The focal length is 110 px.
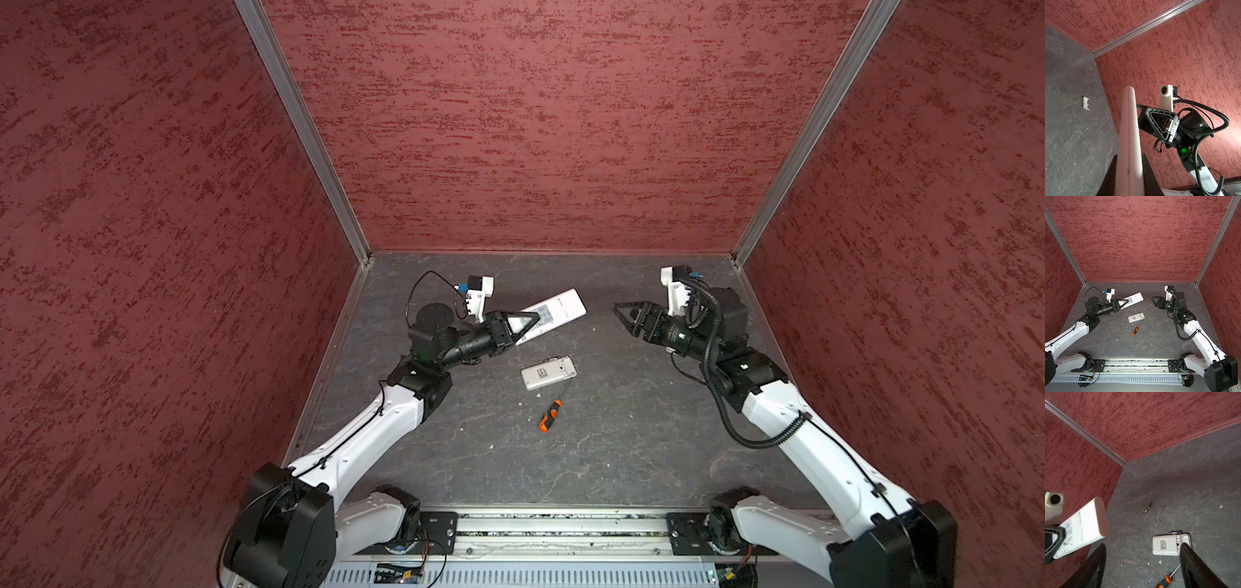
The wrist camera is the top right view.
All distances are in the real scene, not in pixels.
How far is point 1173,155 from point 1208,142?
0.738 ft

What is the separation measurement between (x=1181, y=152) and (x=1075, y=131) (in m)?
0.374

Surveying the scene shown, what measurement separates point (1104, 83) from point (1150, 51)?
392mm

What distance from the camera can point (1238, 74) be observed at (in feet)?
2.306

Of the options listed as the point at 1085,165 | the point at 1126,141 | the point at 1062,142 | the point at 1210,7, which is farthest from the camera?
the point at 1210,7

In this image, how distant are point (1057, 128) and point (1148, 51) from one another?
656mm

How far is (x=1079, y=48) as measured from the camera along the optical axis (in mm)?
585

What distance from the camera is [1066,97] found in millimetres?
393

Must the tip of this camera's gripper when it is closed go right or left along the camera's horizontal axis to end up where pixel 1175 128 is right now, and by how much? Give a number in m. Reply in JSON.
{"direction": "right", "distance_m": 0.092}

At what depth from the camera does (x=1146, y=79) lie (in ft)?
2.505

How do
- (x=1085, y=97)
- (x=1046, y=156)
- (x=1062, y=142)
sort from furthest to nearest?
(x=1085, y=97), (x=1062, y=142), (x=1046, y=156)

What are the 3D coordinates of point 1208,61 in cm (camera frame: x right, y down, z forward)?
(38.6, -20.5, 71.9)

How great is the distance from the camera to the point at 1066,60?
0.451 m

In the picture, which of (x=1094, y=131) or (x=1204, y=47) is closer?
(x=1094, y=131)

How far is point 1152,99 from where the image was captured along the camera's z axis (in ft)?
2.499

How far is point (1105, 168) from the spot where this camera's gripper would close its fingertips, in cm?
50.4

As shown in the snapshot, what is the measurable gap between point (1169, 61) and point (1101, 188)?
761 mm

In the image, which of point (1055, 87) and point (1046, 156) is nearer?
point (1046, 156)

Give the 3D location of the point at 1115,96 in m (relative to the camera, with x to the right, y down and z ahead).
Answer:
(-0.205, -0.012, 0.792)

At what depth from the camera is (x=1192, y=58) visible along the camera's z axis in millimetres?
728

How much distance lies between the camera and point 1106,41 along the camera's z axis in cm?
73.1

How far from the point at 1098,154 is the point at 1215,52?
2.718 ft

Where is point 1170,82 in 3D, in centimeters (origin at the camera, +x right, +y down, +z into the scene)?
(17.2, -9.5, 74.7)

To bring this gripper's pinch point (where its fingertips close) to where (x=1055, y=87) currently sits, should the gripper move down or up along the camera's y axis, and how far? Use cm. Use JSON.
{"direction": "up", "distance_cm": 8.5}

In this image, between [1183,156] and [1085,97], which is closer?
[1183,156]

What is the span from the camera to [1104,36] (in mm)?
676

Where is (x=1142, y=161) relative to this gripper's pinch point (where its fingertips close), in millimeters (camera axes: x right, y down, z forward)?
(12, -6, -10)
